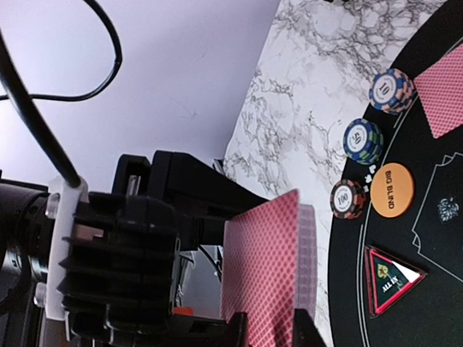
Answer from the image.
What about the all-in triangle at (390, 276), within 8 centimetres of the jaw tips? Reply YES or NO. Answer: NO
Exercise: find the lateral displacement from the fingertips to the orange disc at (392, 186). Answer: Roughly 11.2 centimetres to the right.
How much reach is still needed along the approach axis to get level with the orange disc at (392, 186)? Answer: 15.5 centimetres or so.
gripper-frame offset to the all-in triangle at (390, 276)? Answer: Shift 10.7 centimetres to the right, 9.3 centimetres down and 10.6 centimetres forward.
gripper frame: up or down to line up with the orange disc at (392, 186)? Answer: For pointing at the orange disc at (392, 186), the required vertical shift in the gripper frame is down.
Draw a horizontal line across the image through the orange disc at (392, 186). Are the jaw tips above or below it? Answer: The jaw tips appear below the orange disc at (392, 186) in the image.
